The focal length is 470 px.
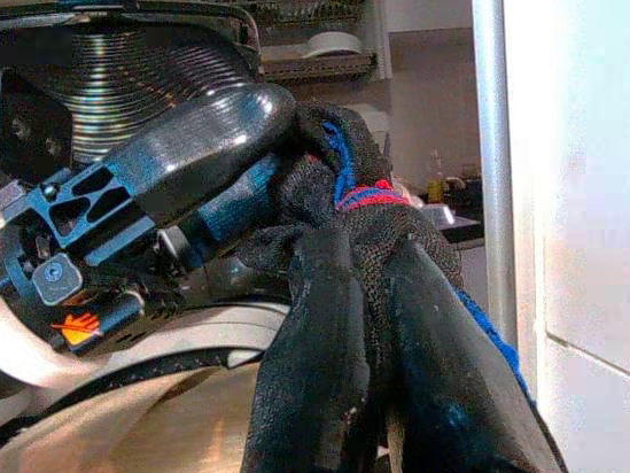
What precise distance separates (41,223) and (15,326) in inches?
1.28

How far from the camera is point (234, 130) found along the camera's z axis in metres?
0.116

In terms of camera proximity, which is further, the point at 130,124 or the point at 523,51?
the point at 130,124

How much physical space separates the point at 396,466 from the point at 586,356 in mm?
293

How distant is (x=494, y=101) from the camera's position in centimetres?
33.5

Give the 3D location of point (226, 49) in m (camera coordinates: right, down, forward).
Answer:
(-0.133, -0.281, 0.698)

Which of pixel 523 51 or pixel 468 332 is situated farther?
pixel 523 51

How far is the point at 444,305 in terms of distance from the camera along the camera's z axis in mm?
67

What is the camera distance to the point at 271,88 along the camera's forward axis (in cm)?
12.0

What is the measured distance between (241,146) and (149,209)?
28 millimetres

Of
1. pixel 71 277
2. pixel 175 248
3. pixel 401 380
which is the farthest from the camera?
pixel 175 248

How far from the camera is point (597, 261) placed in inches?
11.22

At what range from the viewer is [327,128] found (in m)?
0.138

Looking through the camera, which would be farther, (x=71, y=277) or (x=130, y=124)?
(x=130, y=124)

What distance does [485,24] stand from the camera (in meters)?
0.324

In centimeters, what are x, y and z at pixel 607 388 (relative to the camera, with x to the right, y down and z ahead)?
(18.2, 9.5, 28.6)

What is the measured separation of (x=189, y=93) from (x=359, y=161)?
1.953 feet

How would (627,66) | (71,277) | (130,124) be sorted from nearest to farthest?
(71,277) → (627,66) → (130,124)

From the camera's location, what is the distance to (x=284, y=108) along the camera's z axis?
0.394ft

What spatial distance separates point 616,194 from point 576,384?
131 mm

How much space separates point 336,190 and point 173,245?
0.065 m

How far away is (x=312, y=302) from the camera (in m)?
0.068

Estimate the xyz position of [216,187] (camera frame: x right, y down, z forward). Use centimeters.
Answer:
(-2.6, -1.3, 12.2)
